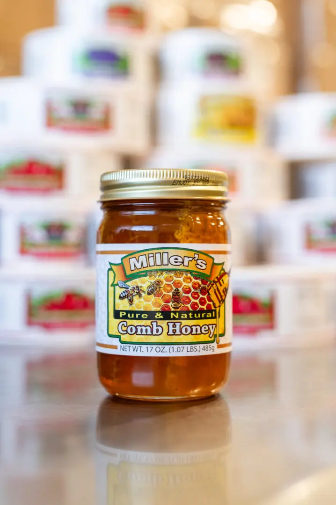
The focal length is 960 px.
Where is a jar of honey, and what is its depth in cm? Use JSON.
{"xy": [164, 284], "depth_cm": 53.7}
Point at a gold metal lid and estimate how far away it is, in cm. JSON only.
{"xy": [164, 184], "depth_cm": 54.2}
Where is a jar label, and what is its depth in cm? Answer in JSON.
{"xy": [164, 299], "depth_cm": 53.6}
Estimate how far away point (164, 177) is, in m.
0.541
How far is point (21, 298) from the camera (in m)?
0.796
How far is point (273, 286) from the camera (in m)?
0.800
